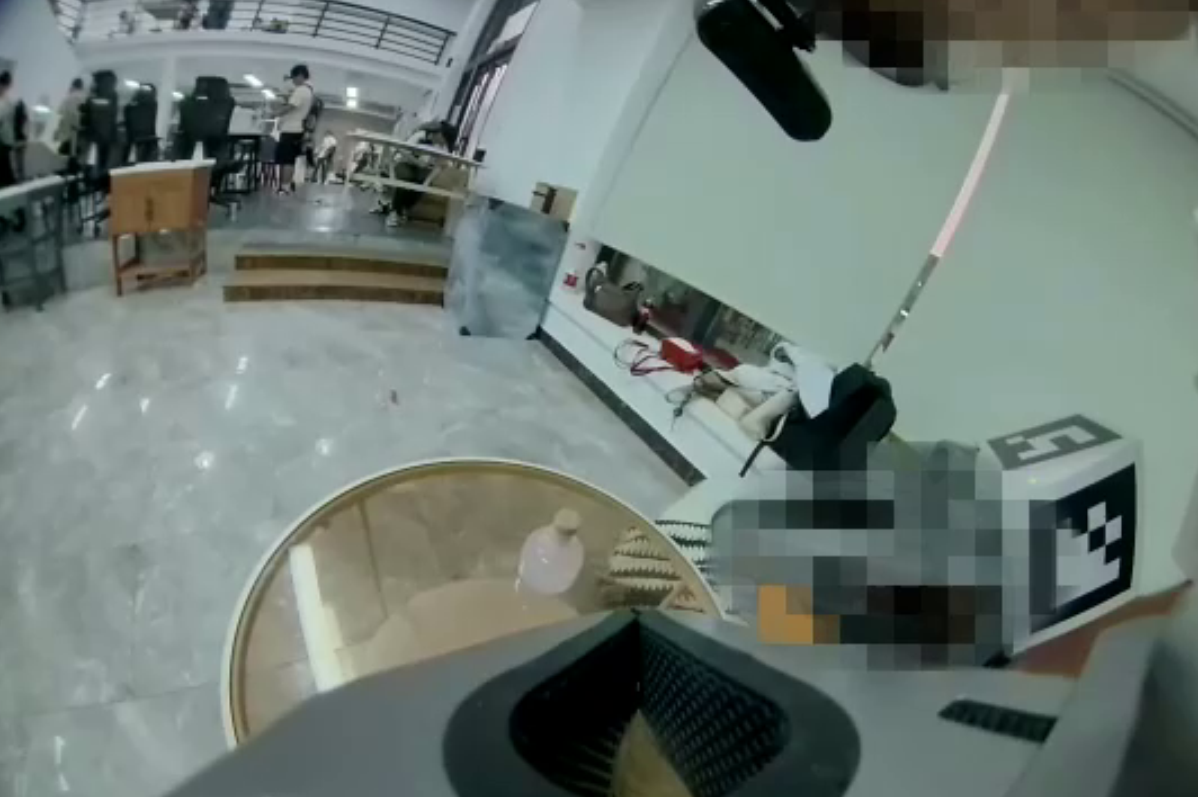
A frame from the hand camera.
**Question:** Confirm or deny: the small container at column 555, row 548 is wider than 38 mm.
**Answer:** Yep.

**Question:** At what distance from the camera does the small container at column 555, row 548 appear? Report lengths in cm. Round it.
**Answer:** 38

